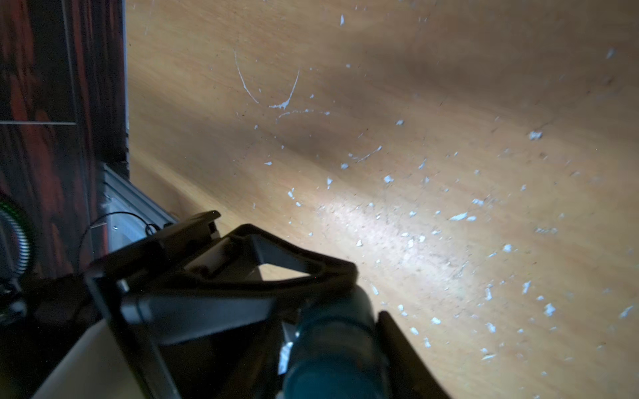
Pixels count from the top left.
The lateral move that lines the hand up with the jar at pixel (x=332, y=348) is 0.2 centimeters to the right.
